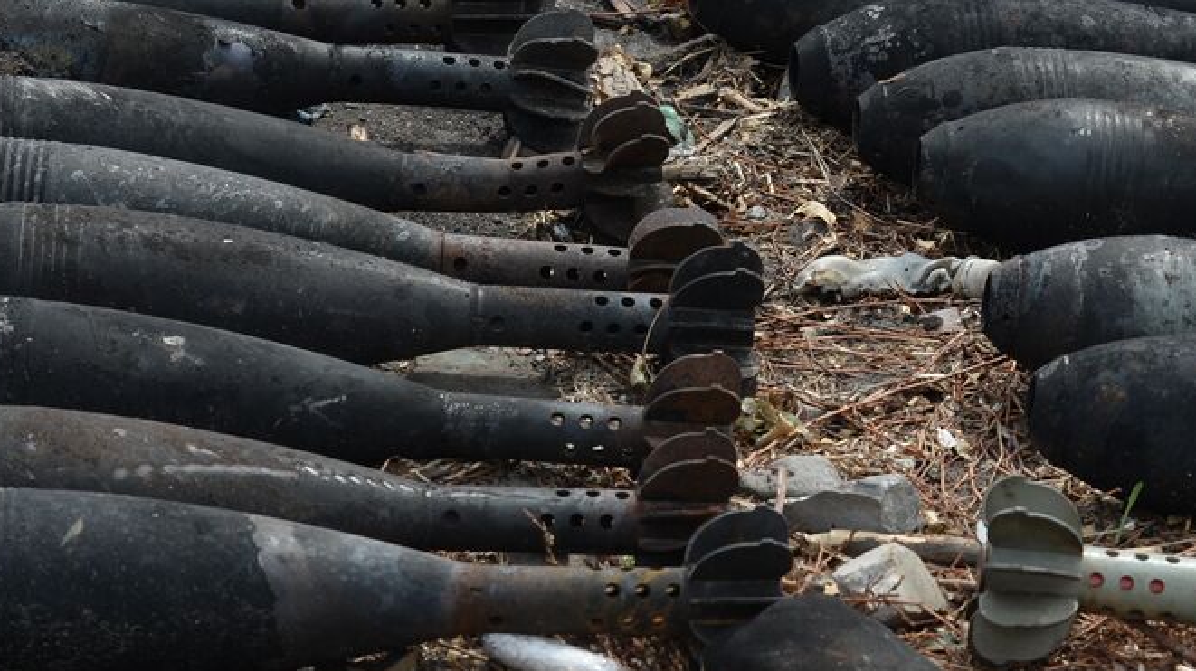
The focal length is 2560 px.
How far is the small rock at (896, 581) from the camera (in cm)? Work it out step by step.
Edges: (832, 587), (941, 588)
True span ≈ 17.3 cm
Apparent span = √((941 − 832)² + (588 − 587)²) = 109 px
Depth = focal length × true span / apparent span = 2560 × 17.3 / 109 = 406.3 cm
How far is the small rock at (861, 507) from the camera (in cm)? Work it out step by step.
Edges: (783, 506), (922, 506)
True span ≈ 22.9 cm
Apparent span = 922 − 783 = 139 px
Depth = focal length × true span / apparent span = 2560 × 22.9 / 139 = 421.8 cm
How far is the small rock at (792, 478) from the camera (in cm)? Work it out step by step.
Edges: (744, 491), (836, 466)
True span ≈ 16.1 cm
Apparent span = √((836 − 744)² + (491 − 466)²) = 95 px
Depth = focal length × true span / apparent span = 2560 × 16.1 / 95 = 433.9 cm
